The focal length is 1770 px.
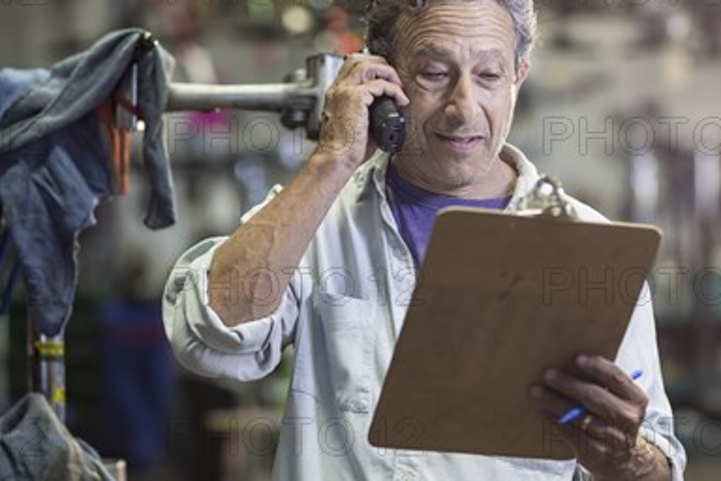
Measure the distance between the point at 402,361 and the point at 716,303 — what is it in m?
7.91

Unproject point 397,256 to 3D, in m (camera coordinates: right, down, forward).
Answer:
(0.05, 0.02, 2.53)

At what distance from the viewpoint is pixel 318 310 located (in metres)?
2.54

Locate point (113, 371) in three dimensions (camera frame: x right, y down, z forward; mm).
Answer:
(-1362, 719, 9784)

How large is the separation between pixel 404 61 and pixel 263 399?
207 inches

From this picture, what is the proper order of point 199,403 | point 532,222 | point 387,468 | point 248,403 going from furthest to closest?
point 199,403 → point 248,403 → point 387,468 → point 532,222

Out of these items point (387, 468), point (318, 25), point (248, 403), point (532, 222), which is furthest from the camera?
point (248, 403)

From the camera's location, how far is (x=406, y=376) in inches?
87.3

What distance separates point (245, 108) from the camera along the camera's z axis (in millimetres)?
3083

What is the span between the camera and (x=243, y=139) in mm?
10437

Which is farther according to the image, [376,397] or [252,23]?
[252,23]

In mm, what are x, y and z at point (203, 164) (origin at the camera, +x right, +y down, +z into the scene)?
(-848, -411, 9566)

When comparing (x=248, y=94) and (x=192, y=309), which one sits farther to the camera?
(x=248, y=94)

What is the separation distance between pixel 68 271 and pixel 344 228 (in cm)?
60

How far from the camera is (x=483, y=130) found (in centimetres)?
250

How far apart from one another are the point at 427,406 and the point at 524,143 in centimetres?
875

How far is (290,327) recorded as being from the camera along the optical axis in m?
2.54

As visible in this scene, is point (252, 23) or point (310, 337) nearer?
point (310, 337)

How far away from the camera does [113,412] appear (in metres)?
9.81

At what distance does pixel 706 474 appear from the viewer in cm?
969

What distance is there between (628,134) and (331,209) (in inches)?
307

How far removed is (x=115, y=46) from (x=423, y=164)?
0.67 meters

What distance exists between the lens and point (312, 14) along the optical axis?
6298mm
